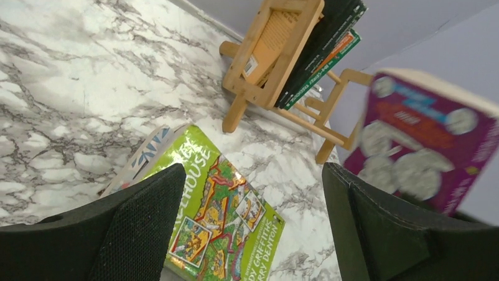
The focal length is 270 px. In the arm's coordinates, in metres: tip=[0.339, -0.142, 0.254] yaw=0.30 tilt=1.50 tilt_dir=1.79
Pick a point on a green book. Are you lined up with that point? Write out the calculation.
Green book: at (228, 225)
Where the gripper would land if it went straight down: (84, 237)
Gap right in the image ≈ 0.117 m
Gap up in the image ≈ 0.019 m
Image right, in the arm's axes = (cos(yaw), sin(yaw)) = (cos(0.30), sin(0.30)) = (0.955, 0.296)
Image up, in the arm's axes = (-sin(yaw), cos(yaw)) = (-0.296, 0.955)
Move = gap right * image right + gap up * image up = 0.117 * (0.955, 0.296) + 0.019 * (-0.296, 0.955) = (0.106, 0.053) m
Goal = tip + move = (0.339, -0.142) + (0.106, 0.053) = (0.445, -0.089) m
Length of the move = sqrt(0.106^2 + 0.053^2) = 0.119 m
Lined up (within 0.02 m)? 0.119 >= 0.02, so no
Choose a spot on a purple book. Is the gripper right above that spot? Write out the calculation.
Purple book: at (435, 131)
Where the gripper would land if it went straight down: (84, 237)
Gap right in the image ≈ 0.180 m
Gap up in the image ≈ 0.081 m
Image right, in the arm's axes = (cos(yaw), sin(yaw)) = (cos(0.30), sin(0.30)) = (0.955, 0.296)
Image up, in the arm's axes = (-sin(yaw), cos(yaw)) = (-0.296, 0.955)
Move = gap right * image right + gap up * image up = 0.180 * (0.955, 0.296) + 0.081 * (-0.296, 0.955) = (0.148, 0.131) m
Goal = tip + move = (0.339, -0.142) + (0.148, 0.131) = (0.487, -0.011) m
Length of the move = sqrt(0.148^2 + 0.131^2) = 0.198 m
Lined up (within 0.02 m)? 0.198 >= 0.02, so no
